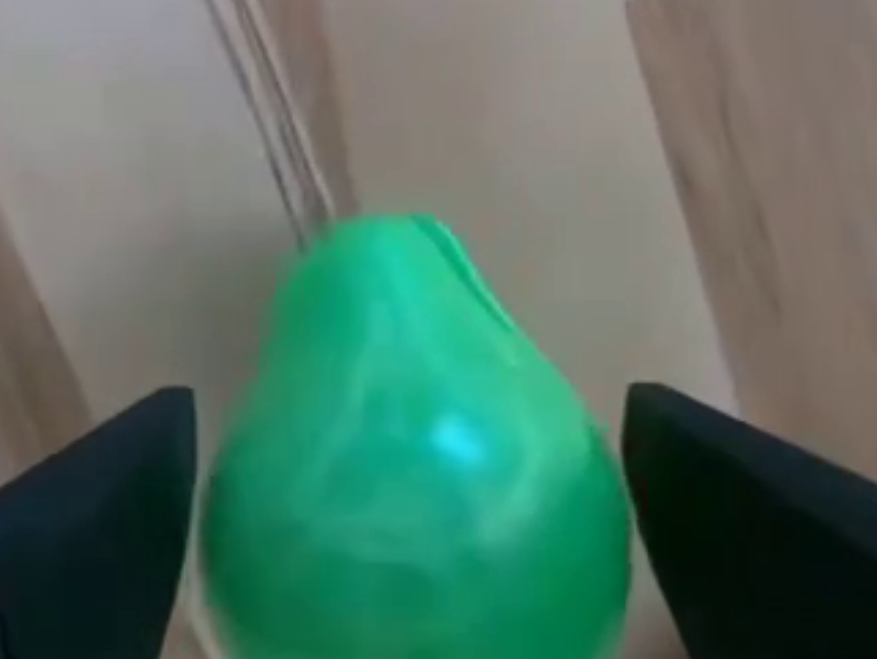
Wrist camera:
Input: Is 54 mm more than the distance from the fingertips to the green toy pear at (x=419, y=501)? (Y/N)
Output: Y.
